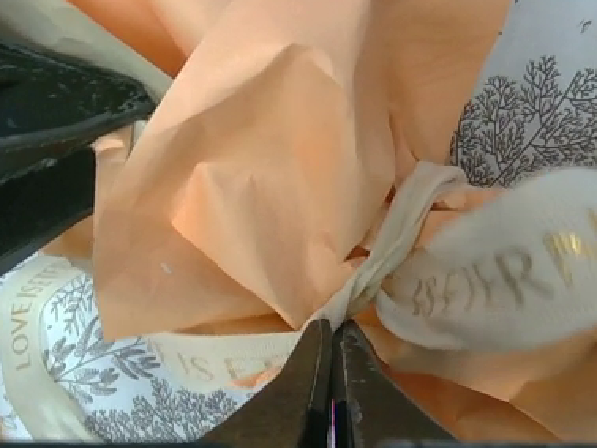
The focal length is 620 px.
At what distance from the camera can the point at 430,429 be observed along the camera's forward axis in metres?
0.081

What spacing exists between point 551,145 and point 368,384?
4.54 inches

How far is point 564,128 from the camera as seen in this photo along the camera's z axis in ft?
0.590

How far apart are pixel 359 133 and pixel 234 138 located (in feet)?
0.105

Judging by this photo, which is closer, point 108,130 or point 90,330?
point 108,130

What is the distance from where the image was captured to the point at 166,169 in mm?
161

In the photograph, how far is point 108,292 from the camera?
178mm

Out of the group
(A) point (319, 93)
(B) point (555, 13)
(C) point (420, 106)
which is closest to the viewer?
(A) point (319, 93)

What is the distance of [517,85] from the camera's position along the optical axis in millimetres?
186

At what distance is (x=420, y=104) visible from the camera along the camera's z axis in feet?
0.521

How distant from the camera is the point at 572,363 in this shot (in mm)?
158

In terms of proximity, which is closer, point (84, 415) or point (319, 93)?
point (319, 93)

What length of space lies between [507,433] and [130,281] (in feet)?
0.373

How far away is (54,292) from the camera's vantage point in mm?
304

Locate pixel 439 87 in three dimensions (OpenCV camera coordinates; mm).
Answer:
(36, -34, 157)

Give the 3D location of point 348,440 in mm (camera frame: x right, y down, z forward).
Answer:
(6, 28, 77)

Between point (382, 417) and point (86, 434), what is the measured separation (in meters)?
0.251

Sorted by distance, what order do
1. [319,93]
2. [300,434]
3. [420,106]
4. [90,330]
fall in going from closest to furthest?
[300,434], [319,93], [420,106], [90,330]

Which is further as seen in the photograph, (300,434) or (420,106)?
(420,106)

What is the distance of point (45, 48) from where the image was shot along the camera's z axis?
0.635 feet

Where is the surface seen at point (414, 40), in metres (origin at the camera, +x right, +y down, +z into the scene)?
(0.027, -0.042, 0.143)

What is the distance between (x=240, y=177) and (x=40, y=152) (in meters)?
0.062

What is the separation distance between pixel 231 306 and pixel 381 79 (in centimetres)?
7.4
